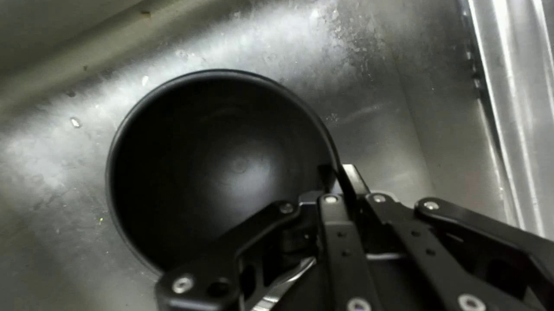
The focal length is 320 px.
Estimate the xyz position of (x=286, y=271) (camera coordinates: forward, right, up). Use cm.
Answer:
(12.2, 0.3, -4.5)

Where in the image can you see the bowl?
(216, 151)

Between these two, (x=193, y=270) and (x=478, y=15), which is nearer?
(x=193, y=270)

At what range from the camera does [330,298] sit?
7.3 centimetres

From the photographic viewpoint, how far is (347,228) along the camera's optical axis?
10.2 cm

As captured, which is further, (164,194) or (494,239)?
(164,194)

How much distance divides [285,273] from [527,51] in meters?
0.156

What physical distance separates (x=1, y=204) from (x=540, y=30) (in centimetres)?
41.0

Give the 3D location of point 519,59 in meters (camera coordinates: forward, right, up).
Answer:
(0.156, 0.118, 0.048)

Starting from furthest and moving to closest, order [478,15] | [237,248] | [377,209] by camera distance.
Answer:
[478,15]
[377,209]
[237,248]

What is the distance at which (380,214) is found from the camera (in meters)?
0.119

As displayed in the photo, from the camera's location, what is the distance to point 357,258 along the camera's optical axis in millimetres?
88

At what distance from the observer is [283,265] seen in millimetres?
123

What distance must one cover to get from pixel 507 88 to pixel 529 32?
0.089 feet

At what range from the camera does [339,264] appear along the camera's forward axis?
0.280 feet

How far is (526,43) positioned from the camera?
0.153 m

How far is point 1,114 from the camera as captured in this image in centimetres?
25.9
